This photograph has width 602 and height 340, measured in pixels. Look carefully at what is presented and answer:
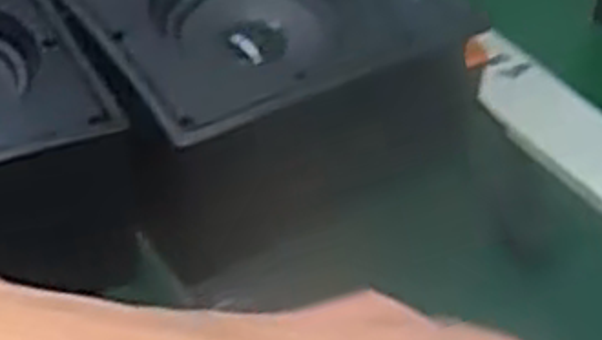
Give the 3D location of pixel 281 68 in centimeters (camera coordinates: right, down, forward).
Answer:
(-0.7, -3.8, 46.8)

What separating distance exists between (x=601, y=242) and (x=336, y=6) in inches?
5.53

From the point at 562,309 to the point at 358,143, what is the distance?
0.104 meters

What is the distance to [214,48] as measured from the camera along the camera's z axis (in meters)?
0.489

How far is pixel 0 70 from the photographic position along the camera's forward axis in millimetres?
470

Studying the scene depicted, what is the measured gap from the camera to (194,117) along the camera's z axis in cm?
43.9

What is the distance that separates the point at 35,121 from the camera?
432 millimetres

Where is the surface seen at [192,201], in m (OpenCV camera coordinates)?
(-0.043, 0.013, 0.506)

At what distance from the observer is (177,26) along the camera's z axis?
0.486 m

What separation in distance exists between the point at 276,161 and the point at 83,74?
0.092 m

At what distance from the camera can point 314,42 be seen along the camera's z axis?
0.481 m

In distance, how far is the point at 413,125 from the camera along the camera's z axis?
50.1cm

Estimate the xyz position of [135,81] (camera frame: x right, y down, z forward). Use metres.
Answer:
(-0.058, -0.032, 0.448)

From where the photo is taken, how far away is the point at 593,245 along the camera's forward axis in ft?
1.609

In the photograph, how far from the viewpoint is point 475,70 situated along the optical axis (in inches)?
19.28
